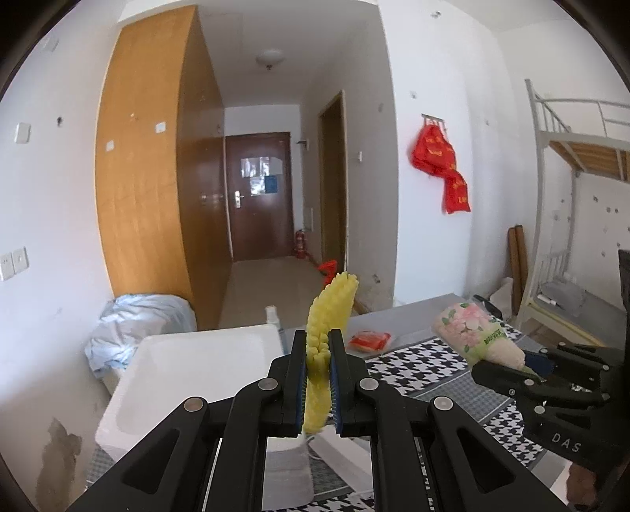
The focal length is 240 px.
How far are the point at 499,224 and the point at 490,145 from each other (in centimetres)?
70.3

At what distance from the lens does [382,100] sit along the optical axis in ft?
4.14

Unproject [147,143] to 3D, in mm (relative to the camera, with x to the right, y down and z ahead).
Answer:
(-948, -730, 966)

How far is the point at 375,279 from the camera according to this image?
1.80m

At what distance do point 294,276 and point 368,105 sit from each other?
218.6cm

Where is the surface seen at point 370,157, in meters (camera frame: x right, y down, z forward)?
(0.386, -0.844, 1.583)

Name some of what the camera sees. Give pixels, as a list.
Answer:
- yellow foam mesh sleeve (320,354)

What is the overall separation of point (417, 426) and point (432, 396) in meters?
0.35

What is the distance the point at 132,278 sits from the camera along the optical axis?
117.6 centimetres

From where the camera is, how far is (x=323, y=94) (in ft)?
7.27

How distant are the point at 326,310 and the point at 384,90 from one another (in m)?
1.69

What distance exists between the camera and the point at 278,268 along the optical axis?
134.80 inches

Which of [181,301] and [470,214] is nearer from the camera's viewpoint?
[181,301]

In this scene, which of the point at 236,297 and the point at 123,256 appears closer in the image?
the point at 123,256

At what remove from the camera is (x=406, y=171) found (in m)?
1.31

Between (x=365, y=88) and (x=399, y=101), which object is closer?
(x=399, y=101)

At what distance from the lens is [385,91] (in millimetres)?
1196

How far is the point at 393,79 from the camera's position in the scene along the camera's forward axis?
1.09 metres
